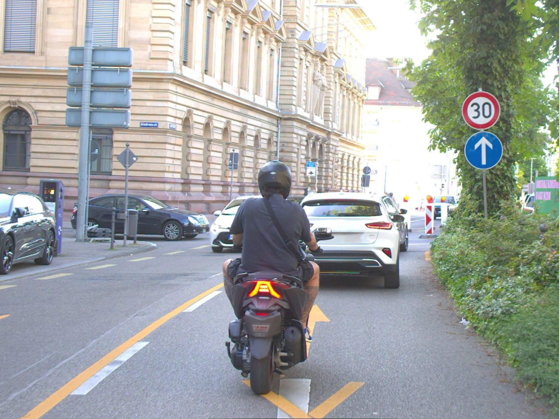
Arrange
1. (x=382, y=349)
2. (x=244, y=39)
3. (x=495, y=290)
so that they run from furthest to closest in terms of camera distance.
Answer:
(x=244, y=39) → (x=495, y=290) → (x=382, y=349)

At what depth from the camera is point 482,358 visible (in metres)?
11.0

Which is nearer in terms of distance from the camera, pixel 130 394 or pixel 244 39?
pixel 130 394

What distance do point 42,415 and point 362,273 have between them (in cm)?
1018

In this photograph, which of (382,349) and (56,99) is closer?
(382,349)

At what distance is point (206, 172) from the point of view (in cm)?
5036

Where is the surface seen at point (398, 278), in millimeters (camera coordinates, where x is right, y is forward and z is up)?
(1805, 18174, -1038)

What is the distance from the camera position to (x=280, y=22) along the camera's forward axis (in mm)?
62771

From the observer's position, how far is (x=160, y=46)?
151 feet

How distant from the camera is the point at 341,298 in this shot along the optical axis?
16760 mm

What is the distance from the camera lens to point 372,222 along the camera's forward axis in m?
17.6

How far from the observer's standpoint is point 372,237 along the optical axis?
17.6m

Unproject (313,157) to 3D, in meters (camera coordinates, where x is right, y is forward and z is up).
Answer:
(2.01, 70.71, 3.07)

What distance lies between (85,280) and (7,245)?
1.68 metres

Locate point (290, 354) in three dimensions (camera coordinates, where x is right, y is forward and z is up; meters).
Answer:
(0.08, 8.65, -1.04)

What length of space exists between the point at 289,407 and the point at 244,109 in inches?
1904

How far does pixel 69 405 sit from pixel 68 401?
0.29 m

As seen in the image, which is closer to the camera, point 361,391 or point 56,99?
point 361,391

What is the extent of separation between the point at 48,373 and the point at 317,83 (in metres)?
65.2

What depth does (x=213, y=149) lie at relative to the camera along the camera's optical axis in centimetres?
5289

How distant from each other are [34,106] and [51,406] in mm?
39722

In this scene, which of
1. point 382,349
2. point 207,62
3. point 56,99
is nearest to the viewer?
point 382,349

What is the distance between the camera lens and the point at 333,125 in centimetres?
7681
